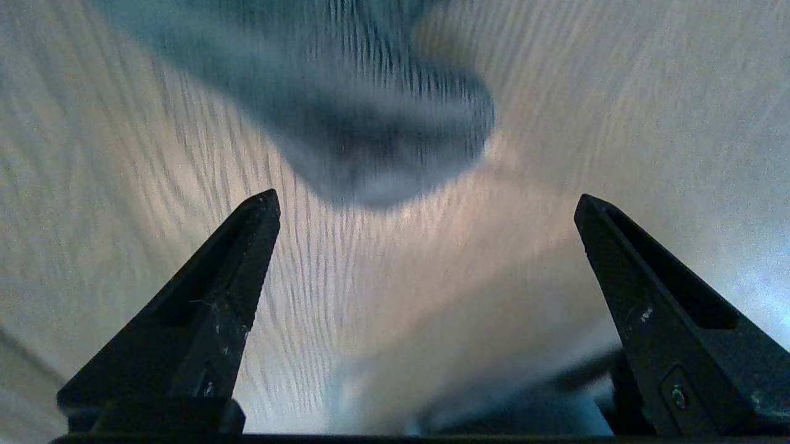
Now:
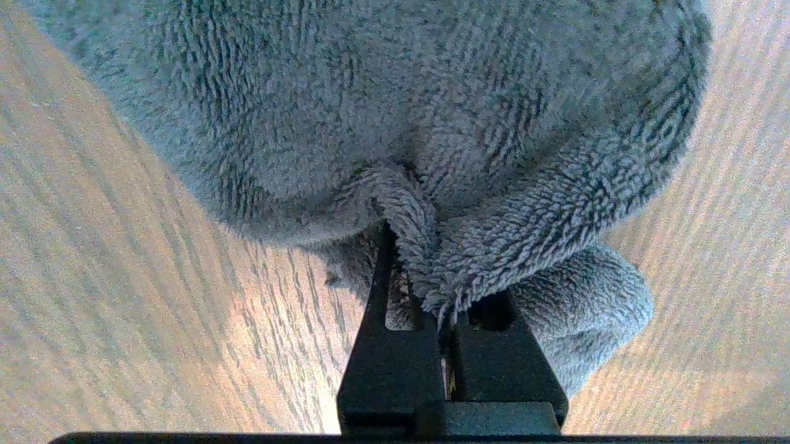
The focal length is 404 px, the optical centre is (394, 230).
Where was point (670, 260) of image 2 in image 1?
[545, 74]
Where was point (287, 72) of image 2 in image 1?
out of view
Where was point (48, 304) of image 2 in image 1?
out of view
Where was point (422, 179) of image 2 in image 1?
out of view
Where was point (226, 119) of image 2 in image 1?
out of view
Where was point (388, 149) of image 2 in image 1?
out of view
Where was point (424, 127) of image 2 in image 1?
out of view
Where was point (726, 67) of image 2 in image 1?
out of view
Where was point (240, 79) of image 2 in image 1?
out of view
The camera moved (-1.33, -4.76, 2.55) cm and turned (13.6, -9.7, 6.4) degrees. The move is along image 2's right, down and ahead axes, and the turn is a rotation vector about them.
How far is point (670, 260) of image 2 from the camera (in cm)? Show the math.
In image 1: (545, 74)
Lens distortion: small
With the camera's turn undone = (545, 74) rotated by (-13.6, 9.7, -6.4) degrees = (602, 150)
Shift in y = 150 - 260 = -110 px
Pixels from centre = 150 - 230 = -80 px
Depth = (focal length * move down - pixels from centre * move ahead) / shift = (404 * (-4.76) - (-80) * 2.55) / (-110) = (-1923.04 - (-204)) / (-110) = -1719.04 / (-110) = 15.6 cm
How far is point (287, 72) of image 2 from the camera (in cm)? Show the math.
In image 1: out of view, so can't triangulate
Estimated depth ~ 10.5 cm
